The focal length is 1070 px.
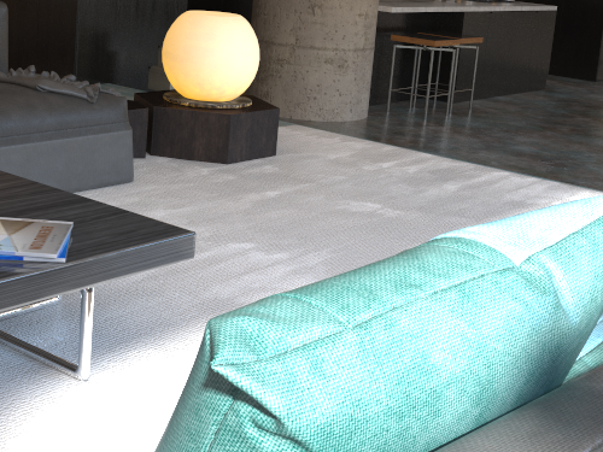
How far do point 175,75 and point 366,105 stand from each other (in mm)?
4408

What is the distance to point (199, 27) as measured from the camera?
480 centimetres

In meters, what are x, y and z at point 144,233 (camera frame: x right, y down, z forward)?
(-0.38, 0.02, 2.58)

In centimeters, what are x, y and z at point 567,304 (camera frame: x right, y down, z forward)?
(24, 7, 98)

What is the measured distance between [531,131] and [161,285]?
259 inches

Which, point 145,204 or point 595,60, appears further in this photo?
point 595,60

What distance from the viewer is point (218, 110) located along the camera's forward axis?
4.83m

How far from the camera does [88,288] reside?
2412 mm

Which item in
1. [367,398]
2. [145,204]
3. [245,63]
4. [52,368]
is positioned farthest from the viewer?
[245,63]

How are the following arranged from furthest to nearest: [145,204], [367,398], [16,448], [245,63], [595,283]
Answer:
[245,63]
[145,204]
[16,448]
[595,283]
[367,398]

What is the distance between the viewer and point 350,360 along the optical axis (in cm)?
80

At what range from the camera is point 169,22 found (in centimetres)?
718

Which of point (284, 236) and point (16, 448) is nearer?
point (16, 448)

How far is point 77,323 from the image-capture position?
280cm

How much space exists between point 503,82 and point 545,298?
34.7ft

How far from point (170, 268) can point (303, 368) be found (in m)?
2.59

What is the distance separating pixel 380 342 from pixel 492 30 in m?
10.3

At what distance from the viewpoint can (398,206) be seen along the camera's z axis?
4.33 meters

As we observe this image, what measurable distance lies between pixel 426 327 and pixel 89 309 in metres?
1.67

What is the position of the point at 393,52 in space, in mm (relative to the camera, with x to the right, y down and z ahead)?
(823, -1547, 9456)

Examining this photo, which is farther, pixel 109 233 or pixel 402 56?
pixel 402 56

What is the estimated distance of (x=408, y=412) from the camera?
834 millimetres

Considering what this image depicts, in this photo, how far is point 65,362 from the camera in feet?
8.22
